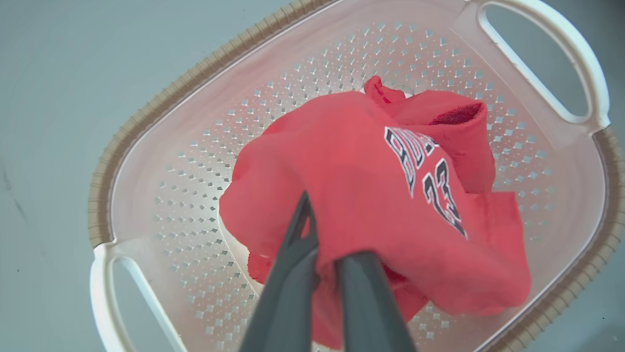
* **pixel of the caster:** not visible
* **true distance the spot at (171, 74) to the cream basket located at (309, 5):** 244 millimetres
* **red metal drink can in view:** no
